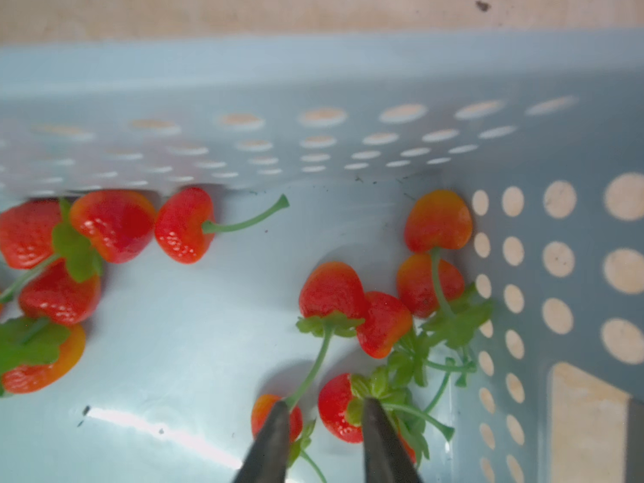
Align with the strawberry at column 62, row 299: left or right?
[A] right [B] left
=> [B] left
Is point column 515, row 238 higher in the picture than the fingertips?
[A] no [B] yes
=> [B] yes
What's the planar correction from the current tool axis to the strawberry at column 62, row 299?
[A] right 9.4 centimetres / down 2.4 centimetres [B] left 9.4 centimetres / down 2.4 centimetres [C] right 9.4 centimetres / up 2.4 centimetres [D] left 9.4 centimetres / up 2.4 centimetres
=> [D] left 9.4 centimetres / up 2.4 centimetres
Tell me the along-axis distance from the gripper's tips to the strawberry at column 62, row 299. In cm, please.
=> 1.7 centimetres
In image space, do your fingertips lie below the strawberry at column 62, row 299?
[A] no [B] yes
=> [B] yes
